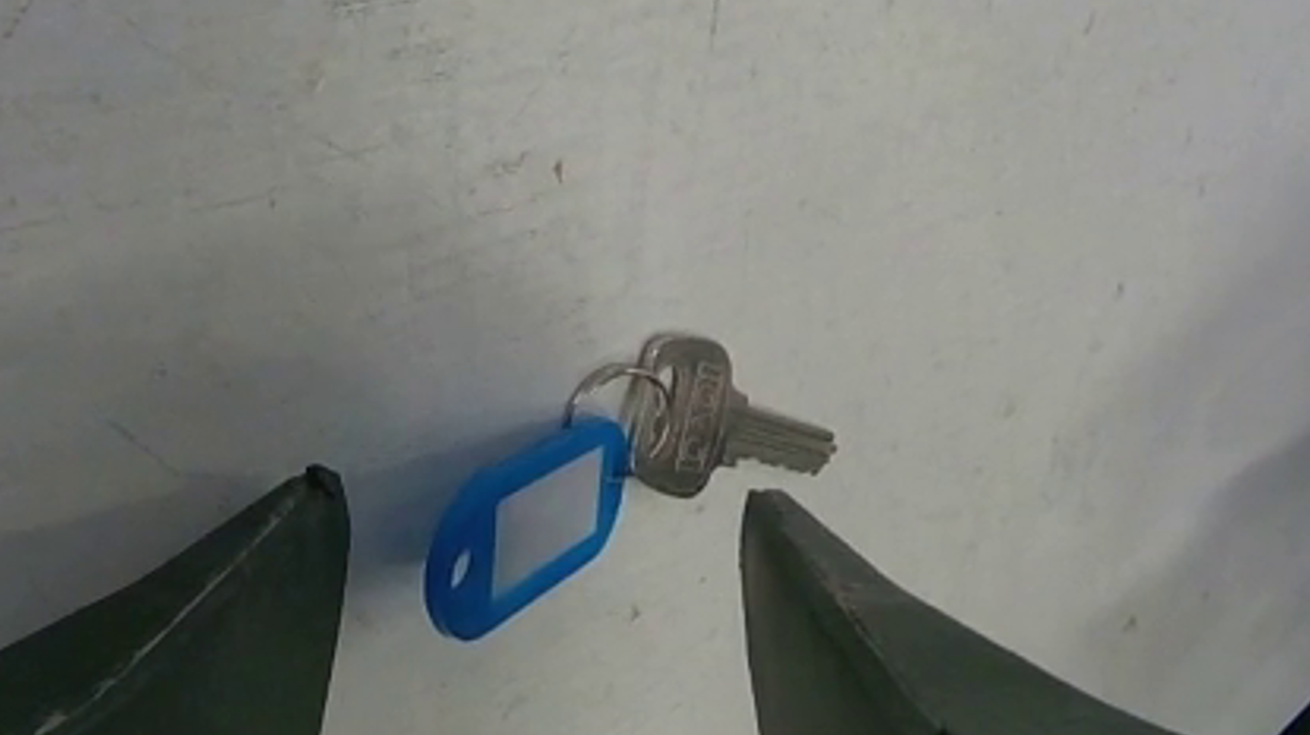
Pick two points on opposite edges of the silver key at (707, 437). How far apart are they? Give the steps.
Physical size ≈ 2.1 cm
Edge pixels: (663, 494), (742, 395)
Size in the image = sqrt((742 - 663)^2 + (494 - 395)^2) = 127 px
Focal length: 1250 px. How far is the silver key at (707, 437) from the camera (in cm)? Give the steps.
Distance = focal length * physical size / size in the image = 1250 * 2.1 / 127 = 20.7 cm
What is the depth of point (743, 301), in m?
0.20
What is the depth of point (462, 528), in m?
0.16
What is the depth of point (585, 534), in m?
0.18
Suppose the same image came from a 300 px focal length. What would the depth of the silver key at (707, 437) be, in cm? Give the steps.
Distance = focal length * physical size / size in the image = 300 * 2.1 / 127 = 5.0 cm
